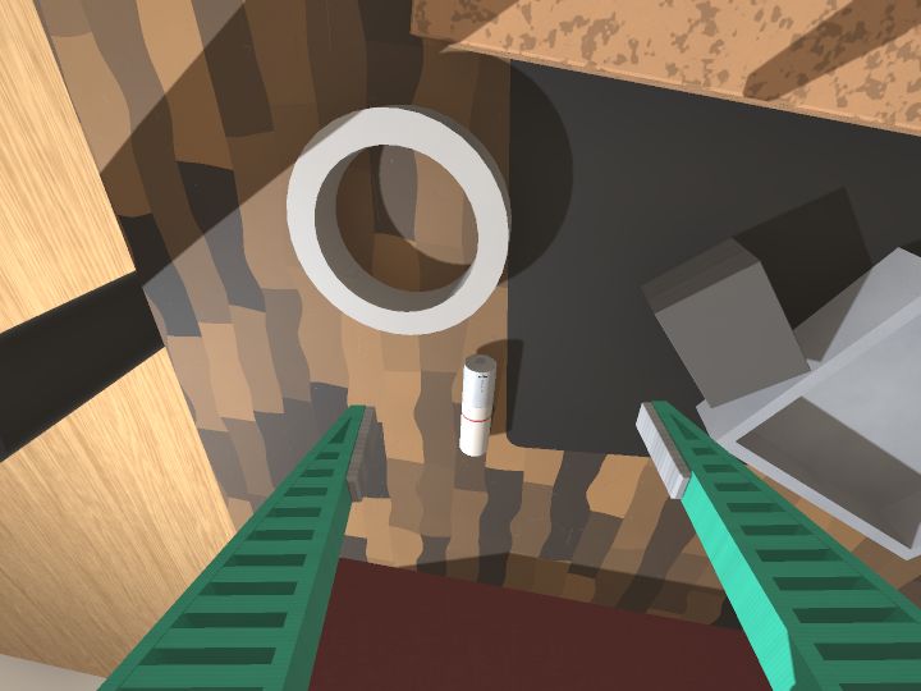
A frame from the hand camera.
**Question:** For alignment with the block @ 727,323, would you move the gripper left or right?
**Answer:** right

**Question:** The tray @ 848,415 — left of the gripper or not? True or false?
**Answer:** false

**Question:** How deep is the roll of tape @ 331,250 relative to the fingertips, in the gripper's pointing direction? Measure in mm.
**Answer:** 126 mm

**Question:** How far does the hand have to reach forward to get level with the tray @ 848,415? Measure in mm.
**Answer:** 92 mm

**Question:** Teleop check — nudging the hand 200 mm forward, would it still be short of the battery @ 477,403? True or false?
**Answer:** false

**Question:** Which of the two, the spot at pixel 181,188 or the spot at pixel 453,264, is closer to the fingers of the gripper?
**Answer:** the spot at pixel 453,264

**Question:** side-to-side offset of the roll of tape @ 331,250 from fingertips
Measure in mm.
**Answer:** left: 75 mm

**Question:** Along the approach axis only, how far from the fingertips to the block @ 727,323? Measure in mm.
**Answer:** 81 mm

